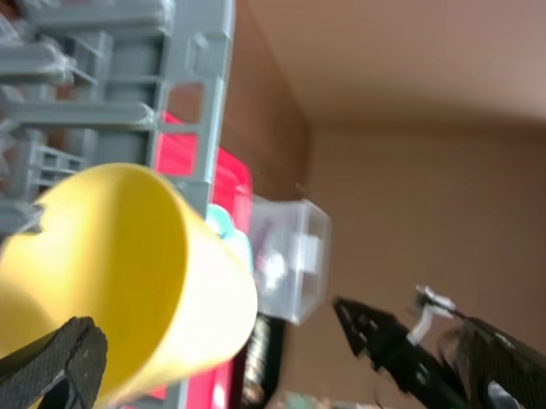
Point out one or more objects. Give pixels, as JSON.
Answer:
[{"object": "cup", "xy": [112, 273]}]

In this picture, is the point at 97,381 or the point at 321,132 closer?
the point at 97,381

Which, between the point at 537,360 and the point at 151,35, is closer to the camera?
the point at 537,360

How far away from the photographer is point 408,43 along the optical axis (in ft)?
1.935

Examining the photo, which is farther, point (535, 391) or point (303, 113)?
point (303, 113)

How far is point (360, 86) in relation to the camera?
0.761 metres

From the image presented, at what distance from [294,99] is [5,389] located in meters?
0.835

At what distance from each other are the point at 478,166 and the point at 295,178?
19.59 inches

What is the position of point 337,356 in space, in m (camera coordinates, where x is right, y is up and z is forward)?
(0.185, -0.436, 1.053)

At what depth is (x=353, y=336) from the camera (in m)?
0.467

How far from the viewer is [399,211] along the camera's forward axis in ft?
3.343

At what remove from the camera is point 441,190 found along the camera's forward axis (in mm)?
993

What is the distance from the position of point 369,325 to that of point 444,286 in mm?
602

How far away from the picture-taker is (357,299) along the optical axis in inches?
40.59

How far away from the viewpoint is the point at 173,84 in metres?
0.234

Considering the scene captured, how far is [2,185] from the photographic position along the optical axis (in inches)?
7.66

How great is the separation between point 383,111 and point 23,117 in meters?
0.814

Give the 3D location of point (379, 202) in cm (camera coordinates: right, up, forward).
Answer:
(30.1, 0.5, 103.7)
